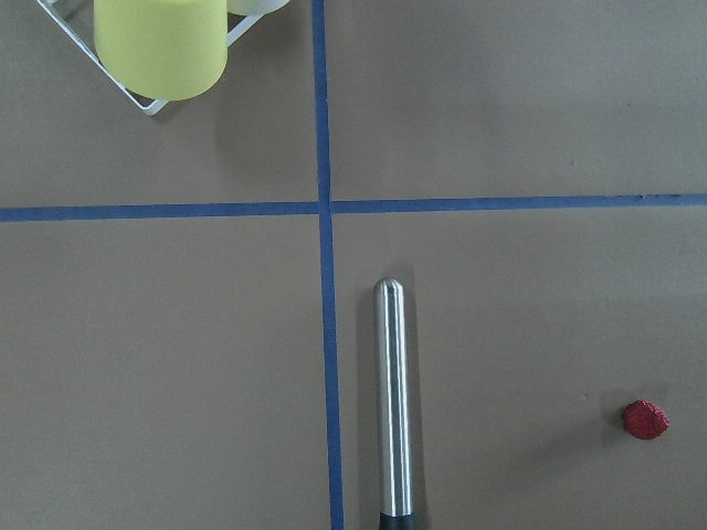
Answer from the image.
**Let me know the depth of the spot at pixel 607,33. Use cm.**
43.0 cm

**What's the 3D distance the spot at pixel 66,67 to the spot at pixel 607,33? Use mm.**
431 mm

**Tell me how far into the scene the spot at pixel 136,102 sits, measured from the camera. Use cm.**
37.5 cm

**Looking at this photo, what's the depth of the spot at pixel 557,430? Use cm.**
41.3 cm

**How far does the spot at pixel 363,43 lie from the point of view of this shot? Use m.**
0.406 m

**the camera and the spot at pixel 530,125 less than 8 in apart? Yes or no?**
no

